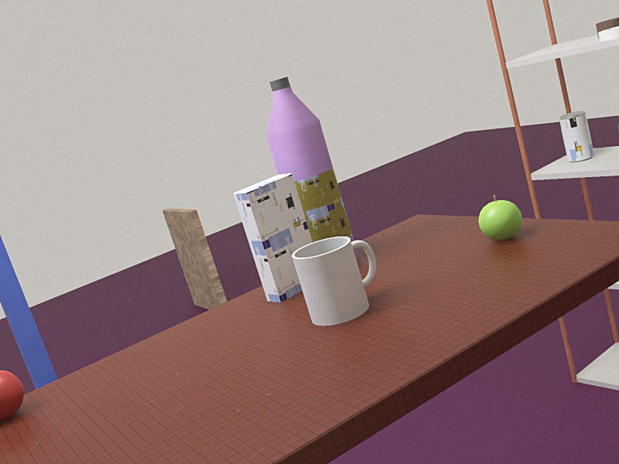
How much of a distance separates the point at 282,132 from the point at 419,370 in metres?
0.507

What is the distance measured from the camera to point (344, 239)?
96.0 cm

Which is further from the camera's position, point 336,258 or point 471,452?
point 471,452

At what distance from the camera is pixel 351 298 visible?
3.037ft

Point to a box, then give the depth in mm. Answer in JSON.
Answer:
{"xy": [275, 233], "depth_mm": 1075}

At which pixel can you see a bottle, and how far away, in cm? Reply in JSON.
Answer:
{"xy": [306, 163], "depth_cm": 112.6}

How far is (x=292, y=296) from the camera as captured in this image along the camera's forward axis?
1094 mm

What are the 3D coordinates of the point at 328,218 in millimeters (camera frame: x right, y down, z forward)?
(30, -21, 1147)

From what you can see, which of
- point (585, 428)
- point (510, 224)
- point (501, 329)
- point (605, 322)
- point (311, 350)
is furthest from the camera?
point (605, 322)

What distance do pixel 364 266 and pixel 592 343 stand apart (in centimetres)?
137.6

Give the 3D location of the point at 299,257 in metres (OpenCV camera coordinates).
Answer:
(-0.013, 0.033, 0.966)

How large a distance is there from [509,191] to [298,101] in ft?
11.265

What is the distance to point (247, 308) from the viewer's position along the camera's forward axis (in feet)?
3.610

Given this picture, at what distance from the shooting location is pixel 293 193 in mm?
1097

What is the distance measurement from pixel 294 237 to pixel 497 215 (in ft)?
0.979

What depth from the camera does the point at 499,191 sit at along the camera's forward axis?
173.95 inches

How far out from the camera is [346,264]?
0.920m

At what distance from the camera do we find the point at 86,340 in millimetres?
3878

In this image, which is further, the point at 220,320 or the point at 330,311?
the point at 220,320
